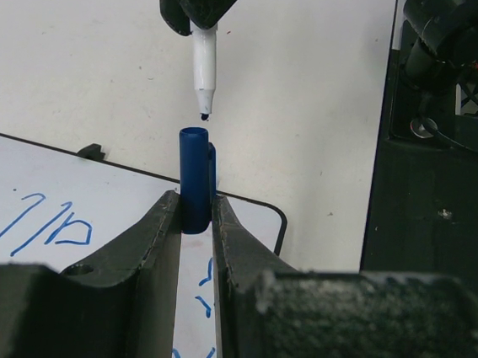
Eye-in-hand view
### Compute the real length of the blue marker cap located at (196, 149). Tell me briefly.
I make the blue marker cap located at (196, 149) about 1.6 inches.

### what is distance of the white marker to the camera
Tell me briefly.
Estimated at 4.9 inches.

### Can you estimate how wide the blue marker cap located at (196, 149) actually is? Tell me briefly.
0.5 inches wide.

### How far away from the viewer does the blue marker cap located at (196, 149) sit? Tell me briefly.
The blue marker cap located at (196, 149) sits about 5.4 inches away.

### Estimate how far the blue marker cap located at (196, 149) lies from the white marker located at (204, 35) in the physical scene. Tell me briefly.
I get 1.6 inches.

